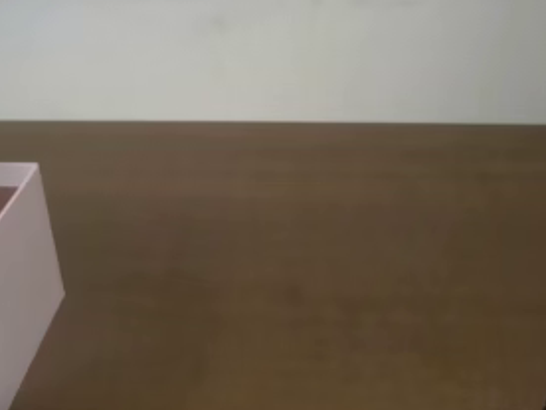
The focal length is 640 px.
### Depth of the spot at pixel 493,216 from the viewer?
[a] 19 inches [b] 10 inches
a

### i need the depth for the spot at pixel 56,327
[a] 21 inches [b] 15 inches [c] 10 inches [d] 30 inches
b

### Find the distance between the spot at pixel 149,246 and the camera.
[a] 17 inches [b] 12 inches
a

### Please tell me the depth of the spot at pixel 471,143 as seen from the camera.
[a] 23 inches [b] 43 inches [c] 12 inches [d] 7 inches
a

### Give me the range from the camera to the spot at pixel 357,58.
[a] 8 inches [b] 14 inches [c] 24 inches [d] 41 inches
c

### Give me the depth of the spot at pixel 46,62.
[a] 24 inches [b] 10 inches [c] 16 inches [d] 7 inches
a

